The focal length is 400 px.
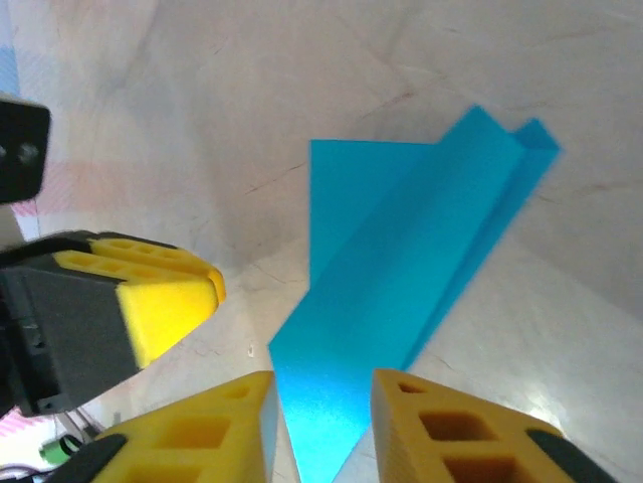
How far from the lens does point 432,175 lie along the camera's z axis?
0.421 feet

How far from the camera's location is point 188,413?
71mm

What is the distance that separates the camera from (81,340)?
5.76 inches

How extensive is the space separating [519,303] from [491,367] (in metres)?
0.025

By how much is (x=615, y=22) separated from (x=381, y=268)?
0.092 m

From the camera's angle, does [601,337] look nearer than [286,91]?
Yes

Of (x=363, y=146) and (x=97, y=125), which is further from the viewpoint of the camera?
(x=97, y=125)

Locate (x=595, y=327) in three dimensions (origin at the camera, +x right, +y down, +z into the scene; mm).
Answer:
(77, 23, 108)

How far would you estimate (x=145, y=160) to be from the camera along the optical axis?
0.295 m

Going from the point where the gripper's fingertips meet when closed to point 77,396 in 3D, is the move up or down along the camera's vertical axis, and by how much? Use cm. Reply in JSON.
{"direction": "down", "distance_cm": 2.4}

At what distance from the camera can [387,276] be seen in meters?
0.139

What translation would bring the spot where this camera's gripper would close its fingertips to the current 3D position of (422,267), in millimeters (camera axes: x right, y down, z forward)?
(34, -27, 41)

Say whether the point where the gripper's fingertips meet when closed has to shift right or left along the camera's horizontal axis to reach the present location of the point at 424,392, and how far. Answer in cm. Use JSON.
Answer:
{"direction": "right", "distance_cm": 1.9}

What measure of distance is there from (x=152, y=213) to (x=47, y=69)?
29.9 cm

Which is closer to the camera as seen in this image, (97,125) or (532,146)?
(532,146)

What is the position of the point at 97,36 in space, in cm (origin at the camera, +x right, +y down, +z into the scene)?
(-18.6, -17.5, 33.2)

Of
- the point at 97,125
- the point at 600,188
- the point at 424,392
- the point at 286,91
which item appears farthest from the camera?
the point at 97,125

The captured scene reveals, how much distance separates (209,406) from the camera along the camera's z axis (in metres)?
0.073

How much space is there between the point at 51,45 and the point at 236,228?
38.4cm

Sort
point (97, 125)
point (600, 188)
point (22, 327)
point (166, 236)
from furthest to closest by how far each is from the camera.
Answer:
1. point (97, 125)
2. point (166, 236)
3. point (22, 327)
4. point (600, 188)

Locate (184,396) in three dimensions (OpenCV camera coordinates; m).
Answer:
(-0.100, 0.116, 0.297)

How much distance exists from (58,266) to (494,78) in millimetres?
167

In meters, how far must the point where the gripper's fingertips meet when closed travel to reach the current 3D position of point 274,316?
0.117

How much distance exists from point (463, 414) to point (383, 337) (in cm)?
7.6

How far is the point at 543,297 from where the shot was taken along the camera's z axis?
11.6 cm

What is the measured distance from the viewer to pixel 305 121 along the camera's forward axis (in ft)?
0.574

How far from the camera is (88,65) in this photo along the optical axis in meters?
0.356
